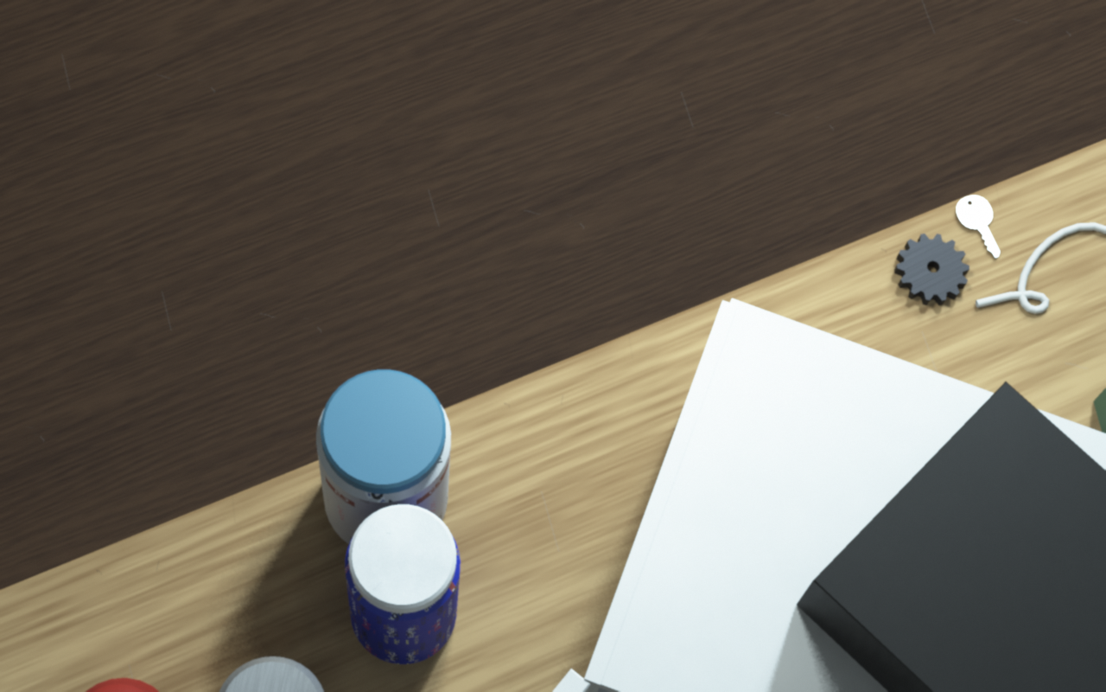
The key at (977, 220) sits 1.53 m from the camera.
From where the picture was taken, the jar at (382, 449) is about 1.29 m away.
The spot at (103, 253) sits 2.36 m from the camera.
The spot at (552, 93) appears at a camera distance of 2.46 m.
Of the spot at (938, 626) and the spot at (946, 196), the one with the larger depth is the spot at (946, 196).
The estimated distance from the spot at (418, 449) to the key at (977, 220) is 0.48 m.
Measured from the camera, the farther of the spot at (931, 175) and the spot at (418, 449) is the spot at (931, 175).
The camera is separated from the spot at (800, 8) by 2.52 m.
